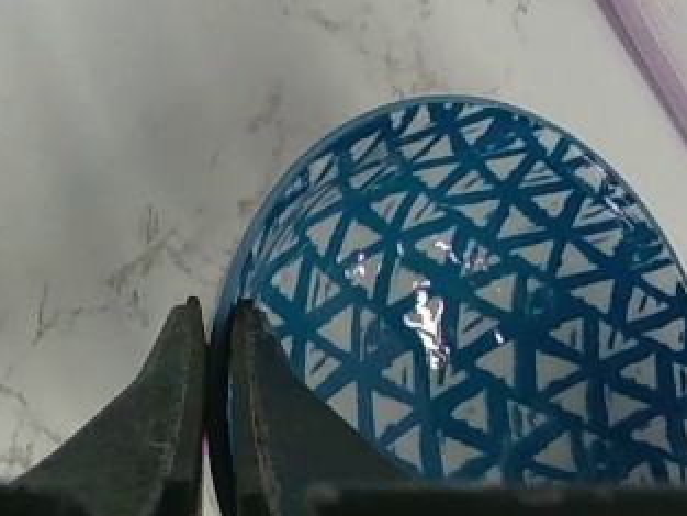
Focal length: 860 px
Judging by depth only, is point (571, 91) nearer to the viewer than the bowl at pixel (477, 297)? No.
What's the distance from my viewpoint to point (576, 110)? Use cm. Approx. 29.9 cm.
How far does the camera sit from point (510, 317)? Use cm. Approx. 21.6 cm.
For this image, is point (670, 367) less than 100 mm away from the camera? No.
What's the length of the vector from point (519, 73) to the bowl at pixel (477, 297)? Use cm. Approx. 10.6 cm.
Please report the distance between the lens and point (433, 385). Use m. Approx. 0.213 m.
